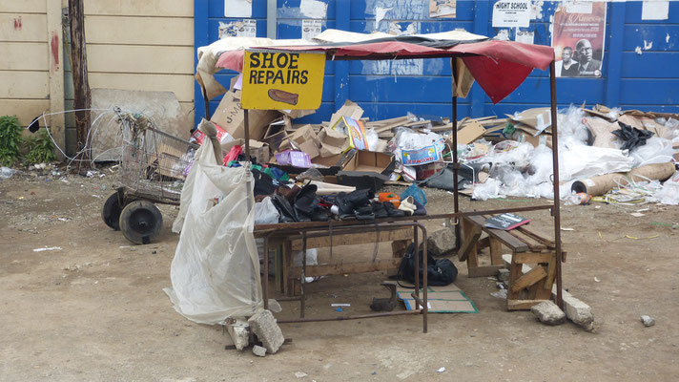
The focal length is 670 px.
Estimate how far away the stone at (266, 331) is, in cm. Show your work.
Edge pixels: (254, 313), (281, 347)
Real span parallel to the image plane ≈ 28.7 cm
Span in pixels = sqrt((281 - 254)^2 + (347 - 313)^2) = 43 px
Depth = focal length * real span / span in pixels = 670 * 28.7 / 43 = 447.2 cm
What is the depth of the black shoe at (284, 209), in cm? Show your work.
Edge pixels: (276, 194), (291, 222)
Real span parallel to the image plane ≈ 22.2 cm
Span in pixels = sqrt((291 - 276)^2 + (222 - 194)^2) = 32 px
Depth = focal length * real span / span in pixels = 670 * 22.2 / 32 = 464.8 cm
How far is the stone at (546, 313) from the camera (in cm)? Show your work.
Edge pixels: (531, 312), (564, 313)
Real span parallel to the image plane ≈ 24.2 cm
Span in pixels = sqrt((564 - 531)^2 + (313 - 312)^2) = 33 px
Depth = focal length * real span / span in pixels = 670 * 24.2 / 33 = 491.3 cm
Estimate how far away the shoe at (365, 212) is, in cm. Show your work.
Edge pixels: (354, 215), (374, 215)
Real span parallel to the image plane ≈ 13.9 cm
Span in pixels = 374 - 354 = 20 px
Depth = focal length * real span / span in pixels = 670 * 13.9 / 20 = 465.6 cm
